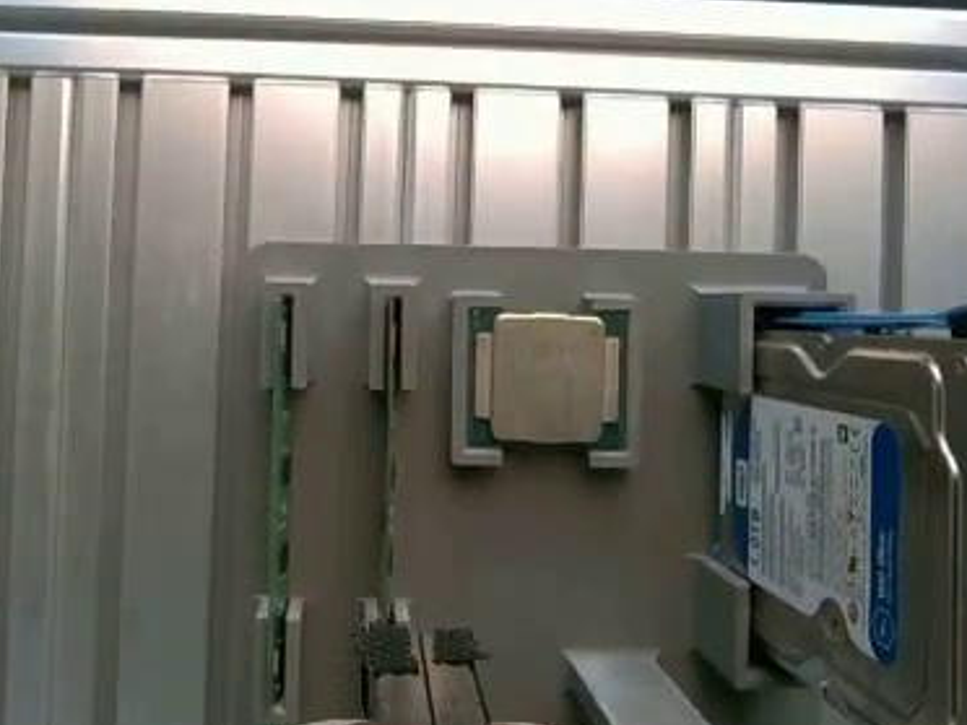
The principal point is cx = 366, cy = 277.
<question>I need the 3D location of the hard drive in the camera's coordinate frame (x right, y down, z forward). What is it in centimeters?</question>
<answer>(12.6, 4.4, 26.2)</answer>
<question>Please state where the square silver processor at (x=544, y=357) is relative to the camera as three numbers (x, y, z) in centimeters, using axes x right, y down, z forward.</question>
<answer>(6.0, 2.7, 34.6)</answer>
